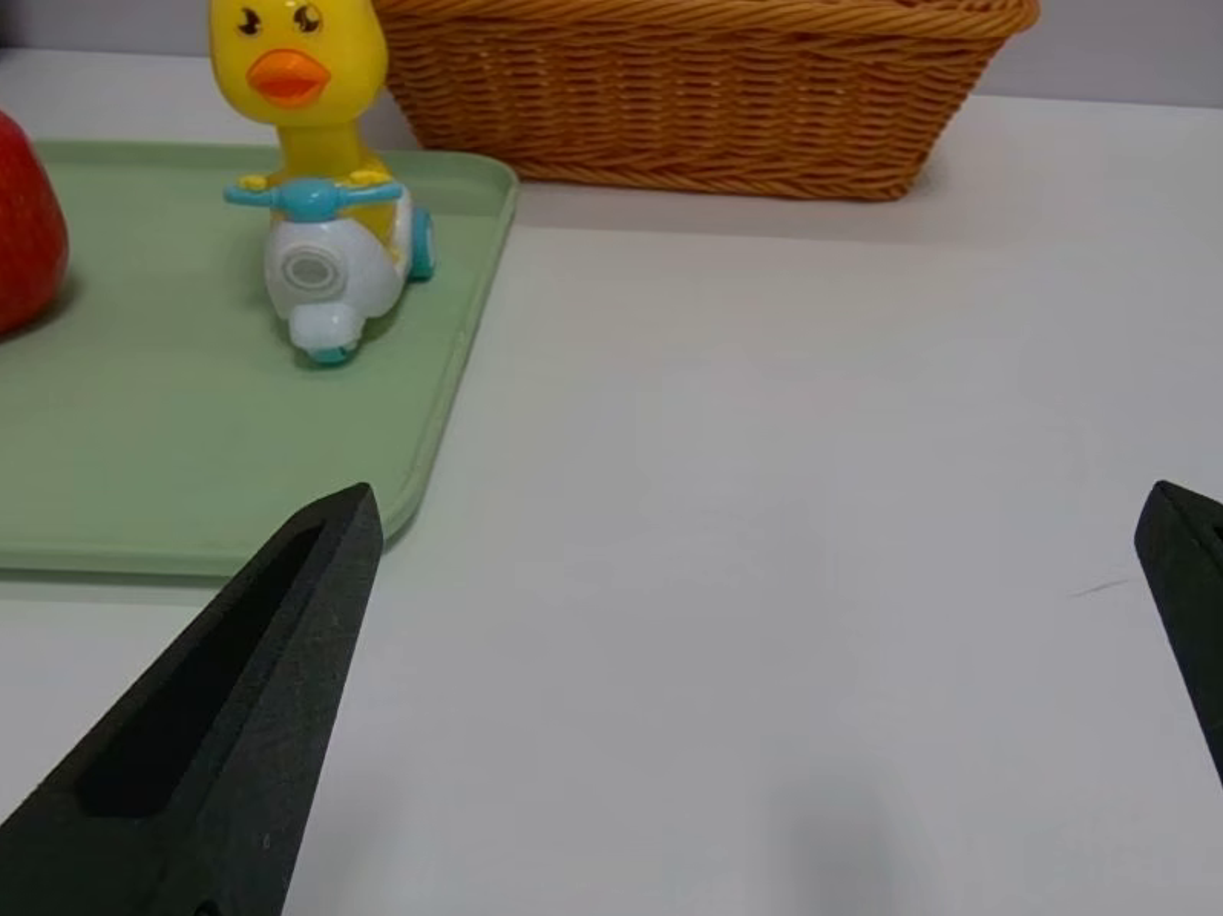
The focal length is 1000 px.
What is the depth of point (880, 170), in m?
0.437
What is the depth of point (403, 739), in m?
0.227
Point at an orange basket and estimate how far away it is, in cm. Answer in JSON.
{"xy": [760, 97], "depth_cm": 40.8}
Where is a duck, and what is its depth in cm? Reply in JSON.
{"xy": [298, 48], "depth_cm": 28.3}
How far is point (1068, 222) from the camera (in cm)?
44.3
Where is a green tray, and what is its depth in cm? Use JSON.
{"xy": [114, 441], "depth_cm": 30.0}
